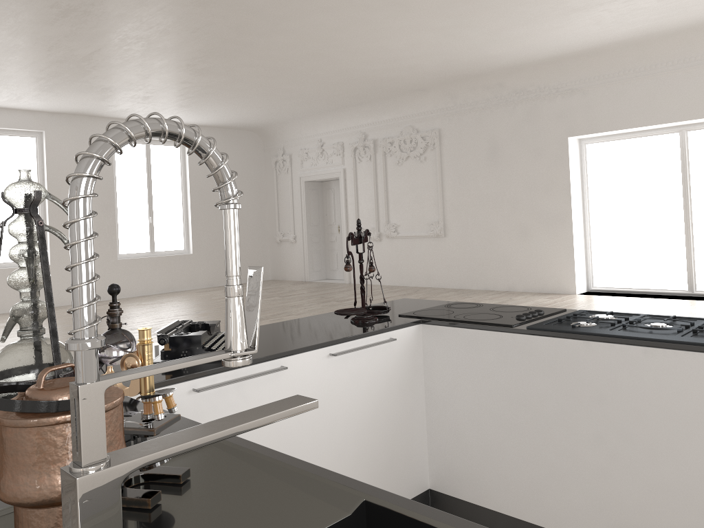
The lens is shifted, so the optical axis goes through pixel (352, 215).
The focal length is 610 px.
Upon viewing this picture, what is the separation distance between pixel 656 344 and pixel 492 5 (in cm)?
581

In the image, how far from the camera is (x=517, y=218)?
1071cm

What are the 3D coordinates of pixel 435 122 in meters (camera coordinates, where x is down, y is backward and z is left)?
(-1.81, -11.90, -1.64)

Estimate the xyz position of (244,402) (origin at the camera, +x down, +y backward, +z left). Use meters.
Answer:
(0.65, -2.11, 0.37)

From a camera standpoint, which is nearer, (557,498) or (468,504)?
(557,498)

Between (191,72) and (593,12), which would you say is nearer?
(593,12)

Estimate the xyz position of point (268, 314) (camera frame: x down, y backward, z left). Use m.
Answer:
(1.54, -9.42, 1.29)

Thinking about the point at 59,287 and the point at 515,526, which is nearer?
the point at 515,526

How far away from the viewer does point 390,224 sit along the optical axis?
12.7 metres

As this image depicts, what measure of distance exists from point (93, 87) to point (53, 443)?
34.2 feet

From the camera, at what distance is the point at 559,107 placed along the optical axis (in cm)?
1012

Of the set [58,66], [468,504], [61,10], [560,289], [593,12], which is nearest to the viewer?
[468,504]

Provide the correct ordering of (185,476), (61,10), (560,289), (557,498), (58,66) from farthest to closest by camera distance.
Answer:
(560,289), (58,66), (61,10), (557,498), (185,476)

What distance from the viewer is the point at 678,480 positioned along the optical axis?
6.78 ft

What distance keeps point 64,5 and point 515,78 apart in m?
7.13

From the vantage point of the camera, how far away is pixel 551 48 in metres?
9.09

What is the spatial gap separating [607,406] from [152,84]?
9390mm

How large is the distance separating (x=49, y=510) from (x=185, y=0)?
21.2ft

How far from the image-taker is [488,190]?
1111cm

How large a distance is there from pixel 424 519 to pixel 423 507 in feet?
0.16

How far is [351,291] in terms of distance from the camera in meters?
12.1

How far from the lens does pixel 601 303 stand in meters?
8.89

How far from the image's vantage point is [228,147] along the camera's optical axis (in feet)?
49.0
